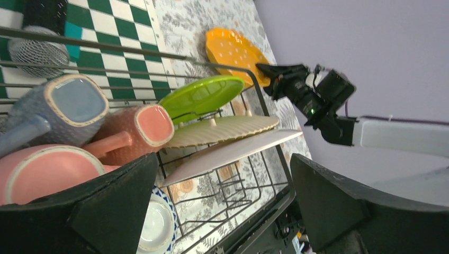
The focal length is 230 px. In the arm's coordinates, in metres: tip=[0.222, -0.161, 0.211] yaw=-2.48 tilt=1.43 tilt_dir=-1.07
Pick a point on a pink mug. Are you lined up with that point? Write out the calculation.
Pink mug: pixel (42, 169)
Where the gripper would land if lowered vertically: (98, 198)
Error right in the image ~ -0.080 m
Error up in the image ~ -0.010 m, ignoring height (the point only appears above the landing spot because of the viewpoint)
Image right, in the arm's axes = (cos(yaw), sin(yaw)) = (cos(-2.48), sin(-2.48)) = (-0.789, -0.614)
Image up, in the arm's axes = (-sin(yaw), cos(yaw)) = (0.614, -0.789)
Move = error right * image right + error up * image up = -0.080 * (-0.789, -0.614) + (-0.010) * (0.614, -0.789) = (0.057, 0.057) m
Goal = tip + move = (0.222, -0.161) + (0.057, 0.057) = (0.279, -0.104) m
Length of the move = sqrt(0.057**2 + 0.057**2) = 0.081 m
Lined up (within 0.02 m)? 0.081 >= 0.02, so no
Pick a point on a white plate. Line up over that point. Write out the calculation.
White plate: pixel (218, 155)
Where the gripper would land if lowered vertically: (98, 198)
Error right in the image ~ 0.065 m
Error up in the image ~ 0.038 m
Image right, in the arm's axes = (cos(yaw), sin(yaw)) = (cos(-2.48), sin(-2.48)) = (-0.789, -0.614)
Image up, in the arm's axes = (-sin(yaw), cos(yaw)) = (0.614, -0.789)
Move = error right * image right + error up * image up = 0.065 * (-0.789, -0.614) + 0.038 * (0.614, -0.789) = (-0.028, -0.070) m
Goal = tip + move = (0.222, -0.161) + (-0.028, -0.070) = (0.194, -0.231) m
Length of the move = sqrt((-0.028)**2 + (-0.070)**2) = 0.075 m
Already lined up (within 0.02 m)? 0.075 >= 0.02, so no
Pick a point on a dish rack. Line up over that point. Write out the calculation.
Dish rack: pixel (231, 191)
Where the gripper would land if lowered vertically: (98, 198)
Error right in the image ~ 0.248 m
Error up in the image ~ 0.049 m
Image right, in the arm's axes = (cos(yaw), sin(yaw)) = (cos(-2.48), sin(-2.48)) = (-0.789, -0.614)
Image up, in the arm's axes = (-sin(yaw), cos(yaw)) = (0.614, -0.789)
Move = error right * image right + error up * image up = 0.248 * (-0.789, -0.614) + 0.049 * (0.614, -0.789) = (-0.166, -0.191) m
Goal = tip + move = (0.222, -0.161) + (-0.166, -0.191) = (0.056, -0.352) m
Length of the move = sqrt((-0.166)**2 + (-0.191)**2) = 0.253 m
Already lined up (within 0.02 m)? 0.253 >= 0.02, so no
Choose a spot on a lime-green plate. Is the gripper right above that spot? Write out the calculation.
Lime-green plate: pixel (195, 100)
Where the gripper would land if lowered vertically: (98, 198)
Error right in the image ~ 0.058 m
Error up in the image ~ 0.127 m
Image right, in the arm's axes = (cos(yaw), sin(yaw)) = (cos(-2.48), sin(-2.48)) = (-0.789, -0.614)
Image up, in the arm's axes = (-sin(yaw), cos(yaw)) = (0.614, -0.789)
Move = error right * image right + error up * image up = 0.058 * (-0.789, -0.614) + 0.127 * (0.614, -0.789) = (0.032, -0.136) m
Goal = tip + move = (0.222, -0.161) + (0.032, -0.136) = (0.254, -0.297) m
Length of the move = sqrt(0.032**2 + (-0.136)**2) = 0.140 m
Lined up (within 0.02 m)? 0.140 >= 0.02, so no
